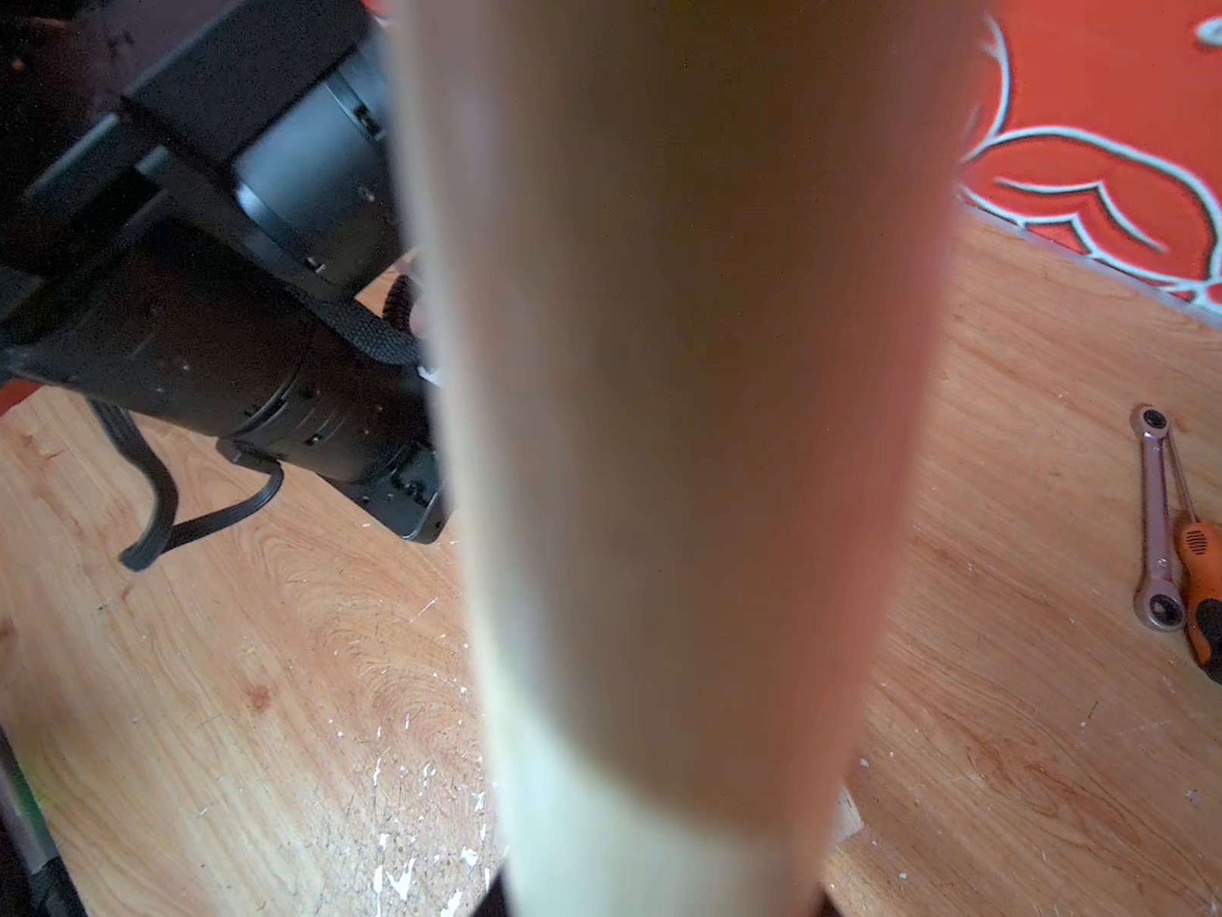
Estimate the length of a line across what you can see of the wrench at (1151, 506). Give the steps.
Real size ~ 14.1 cm
Edge pixels: (1143, 405), (1161, 630)
Size in pixels = sqrt((1161 - 1143)**2 + (630 - 405)**2) = 226 px
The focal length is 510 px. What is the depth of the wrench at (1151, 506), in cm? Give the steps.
Depth = focal length * real size / size in pixels = 510 * 14.1 / 226 = 31.8 cm
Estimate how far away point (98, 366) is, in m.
0.129
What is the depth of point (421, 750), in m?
0.296
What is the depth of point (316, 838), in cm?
28.3
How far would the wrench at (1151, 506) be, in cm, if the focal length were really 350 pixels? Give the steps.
Depth = focal length * real size / size in pixels = 350 * 14.1 / 226 = 21.8 cm
